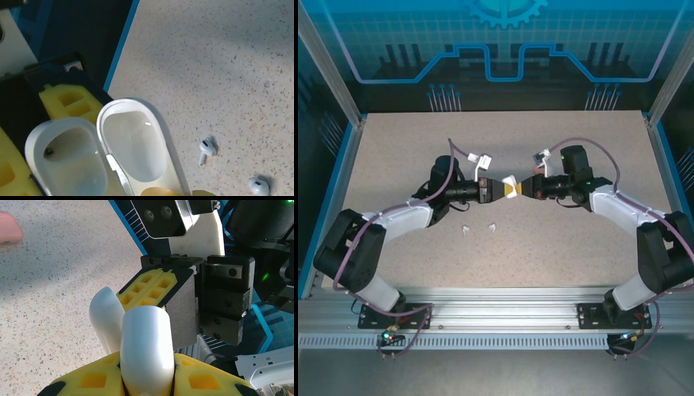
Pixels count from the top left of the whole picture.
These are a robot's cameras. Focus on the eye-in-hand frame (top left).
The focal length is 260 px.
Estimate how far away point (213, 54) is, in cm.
35.3
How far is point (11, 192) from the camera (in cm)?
8.7
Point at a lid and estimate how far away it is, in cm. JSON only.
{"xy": [136, 146], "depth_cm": 9.0}
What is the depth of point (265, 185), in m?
0.239
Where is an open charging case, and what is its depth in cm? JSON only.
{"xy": [74, 161], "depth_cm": 9.1}
